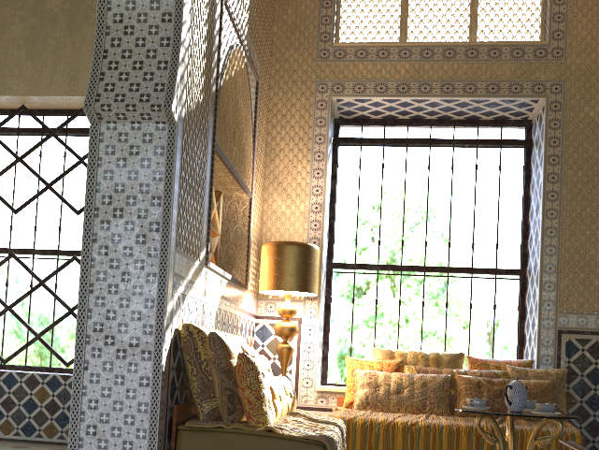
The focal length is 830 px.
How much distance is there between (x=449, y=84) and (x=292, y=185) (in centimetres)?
247

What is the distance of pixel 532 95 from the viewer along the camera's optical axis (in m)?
11.4

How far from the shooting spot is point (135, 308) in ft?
20.5

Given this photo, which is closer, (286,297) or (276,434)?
(276,434)

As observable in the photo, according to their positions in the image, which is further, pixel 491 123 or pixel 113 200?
pixel 491 123

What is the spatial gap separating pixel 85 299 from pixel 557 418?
4.08m

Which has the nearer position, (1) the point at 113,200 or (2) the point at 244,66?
(1) the point at 113,200

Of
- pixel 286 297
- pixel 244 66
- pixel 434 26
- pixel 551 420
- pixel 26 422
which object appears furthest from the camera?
pixel 434 26

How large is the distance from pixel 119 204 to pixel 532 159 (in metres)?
7.37

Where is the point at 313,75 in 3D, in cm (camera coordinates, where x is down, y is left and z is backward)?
(-203, -18, -1169)

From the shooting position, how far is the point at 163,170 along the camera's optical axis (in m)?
6.41

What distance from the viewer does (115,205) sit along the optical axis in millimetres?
6399

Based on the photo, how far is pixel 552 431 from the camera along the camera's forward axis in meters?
9.36

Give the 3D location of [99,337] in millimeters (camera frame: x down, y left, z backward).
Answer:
(857, 1538, -6233)

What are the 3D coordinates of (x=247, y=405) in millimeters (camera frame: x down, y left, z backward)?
(1449, 419, -6547)

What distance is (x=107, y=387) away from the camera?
242 inches

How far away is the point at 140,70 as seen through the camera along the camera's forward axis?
6.50 m

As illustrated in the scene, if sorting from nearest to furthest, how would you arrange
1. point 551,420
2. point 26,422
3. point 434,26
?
1. point 551,420
2. point 26,422
3. point 434,26

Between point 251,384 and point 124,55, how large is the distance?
277cm

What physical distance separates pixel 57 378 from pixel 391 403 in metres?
4.69

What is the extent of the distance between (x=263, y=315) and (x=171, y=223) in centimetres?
502

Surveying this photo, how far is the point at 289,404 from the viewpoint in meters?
8.15

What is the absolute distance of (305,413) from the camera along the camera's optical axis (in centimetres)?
886
